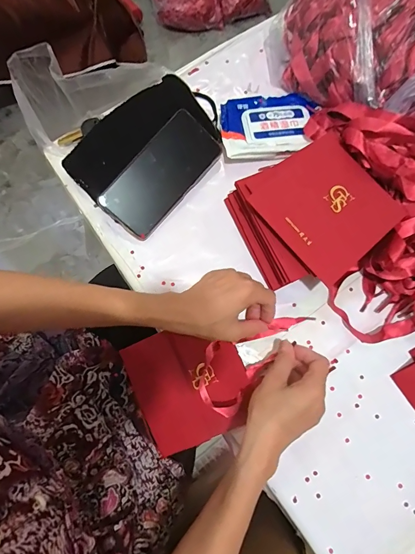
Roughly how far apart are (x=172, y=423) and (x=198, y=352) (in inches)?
3.56

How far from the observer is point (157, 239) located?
450mm

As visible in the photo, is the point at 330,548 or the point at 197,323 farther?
the point at 330,548

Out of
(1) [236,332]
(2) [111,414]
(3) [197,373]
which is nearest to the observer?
(1) [236,332]

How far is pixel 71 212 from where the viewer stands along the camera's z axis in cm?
131.4

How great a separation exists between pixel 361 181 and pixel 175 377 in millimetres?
332

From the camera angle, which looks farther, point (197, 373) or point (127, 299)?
point (197, 373)

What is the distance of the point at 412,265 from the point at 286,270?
0.512ft

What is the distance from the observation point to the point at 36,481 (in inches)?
11.32

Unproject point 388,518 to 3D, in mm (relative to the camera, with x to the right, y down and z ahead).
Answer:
(210, 281, 393)

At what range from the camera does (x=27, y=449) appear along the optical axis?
30.6 centimetres

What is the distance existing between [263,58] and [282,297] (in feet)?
1.179

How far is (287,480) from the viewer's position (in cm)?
39.5

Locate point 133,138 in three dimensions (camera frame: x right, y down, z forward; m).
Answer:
(-0.097, -0.179, 0.438)

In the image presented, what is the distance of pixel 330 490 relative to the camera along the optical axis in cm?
39.7

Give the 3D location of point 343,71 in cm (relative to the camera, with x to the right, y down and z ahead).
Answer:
(17.5, -26.4, 43.5)

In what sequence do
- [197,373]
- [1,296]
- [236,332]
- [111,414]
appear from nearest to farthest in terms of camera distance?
[1,296] < [236,332] < [197,373] < [111,414]

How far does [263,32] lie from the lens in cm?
50.8

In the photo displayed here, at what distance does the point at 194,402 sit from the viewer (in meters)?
0.411

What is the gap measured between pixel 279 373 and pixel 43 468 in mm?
244

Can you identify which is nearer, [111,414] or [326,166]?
[326,166]

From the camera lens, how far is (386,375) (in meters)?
0.426

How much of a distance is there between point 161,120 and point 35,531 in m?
0.437
